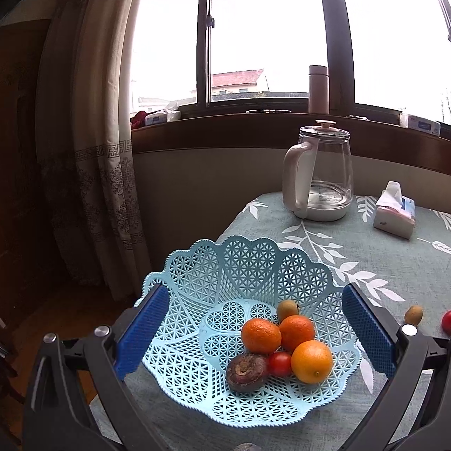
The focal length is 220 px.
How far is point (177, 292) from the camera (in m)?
0.219
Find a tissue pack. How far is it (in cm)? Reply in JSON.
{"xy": [394, 216], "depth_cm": 37.6}
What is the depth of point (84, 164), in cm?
70.3
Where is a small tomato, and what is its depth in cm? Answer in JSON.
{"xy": [279, 363], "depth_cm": 16.5}
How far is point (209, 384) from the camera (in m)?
0.149
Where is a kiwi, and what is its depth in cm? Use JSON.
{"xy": [288, 309], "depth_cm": 21.9}
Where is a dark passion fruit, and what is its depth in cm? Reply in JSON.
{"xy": [247, 372], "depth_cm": 15.1}
